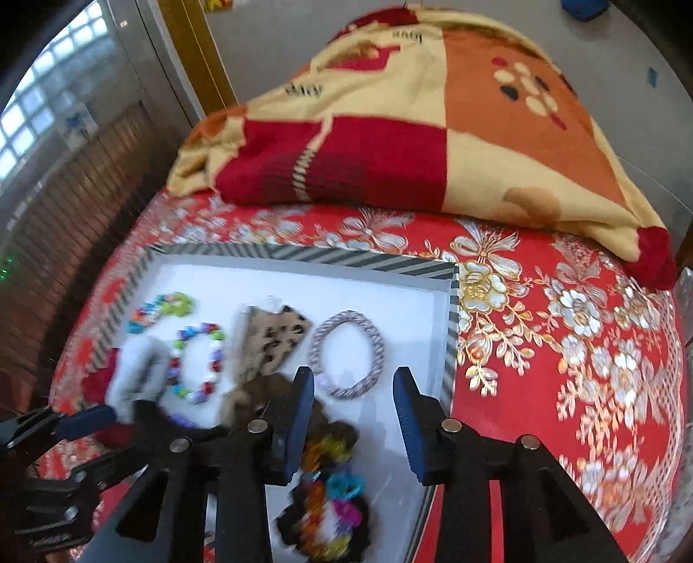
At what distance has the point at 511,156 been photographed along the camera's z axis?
0.194 m

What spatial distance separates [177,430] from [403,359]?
0.164 metres

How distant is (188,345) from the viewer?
210 millimetres

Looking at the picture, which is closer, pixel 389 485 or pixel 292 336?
pixel 389 485

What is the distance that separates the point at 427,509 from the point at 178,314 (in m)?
0.257

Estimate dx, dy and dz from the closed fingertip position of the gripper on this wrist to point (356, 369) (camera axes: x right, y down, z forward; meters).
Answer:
(0.004, 0.006, 0.052)

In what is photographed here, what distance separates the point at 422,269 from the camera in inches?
7.24

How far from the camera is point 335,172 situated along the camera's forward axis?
0.752 ft

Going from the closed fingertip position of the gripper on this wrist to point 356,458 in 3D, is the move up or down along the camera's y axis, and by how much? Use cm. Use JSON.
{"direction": "down", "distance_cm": 6.0}

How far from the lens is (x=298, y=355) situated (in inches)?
7.52

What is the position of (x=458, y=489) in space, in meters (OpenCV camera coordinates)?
(0.027, 0.046, 0.051)

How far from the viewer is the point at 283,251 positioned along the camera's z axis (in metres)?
0.207

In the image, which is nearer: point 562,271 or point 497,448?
point 497,448

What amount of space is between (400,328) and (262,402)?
109mm

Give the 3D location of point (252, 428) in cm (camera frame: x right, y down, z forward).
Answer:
(-3.1, 3.9, 7.6)

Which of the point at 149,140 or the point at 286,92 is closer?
the point at 286,92

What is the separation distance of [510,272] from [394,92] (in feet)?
0.772

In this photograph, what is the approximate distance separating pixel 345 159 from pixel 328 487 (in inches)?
10.50

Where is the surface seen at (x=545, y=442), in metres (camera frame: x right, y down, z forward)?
(0.140, 0.096, 0.133)

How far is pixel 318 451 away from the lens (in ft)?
0.440

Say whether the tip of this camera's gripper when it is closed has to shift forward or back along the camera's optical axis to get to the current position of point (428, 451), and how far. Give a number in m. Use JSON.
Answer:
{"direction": "back", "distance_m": 0.059}

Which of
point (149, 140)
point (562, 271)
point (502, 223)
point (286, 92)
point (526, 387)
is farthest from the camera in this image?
point (149, 140)

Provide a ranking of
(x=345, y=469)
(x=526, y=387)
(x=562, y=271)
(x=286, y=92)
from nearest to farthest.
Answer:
(x=345, y=469), (x=526, y=387), (x=562, y=271), (x=286, y=92)

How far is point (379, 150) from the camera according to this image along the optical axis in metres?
0.221

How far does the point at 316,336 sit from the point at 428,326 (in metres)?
0.082

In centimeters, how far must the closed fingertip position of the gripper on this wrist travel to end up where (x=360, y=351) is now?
5.8

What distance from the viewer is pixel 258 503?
4.8 cm
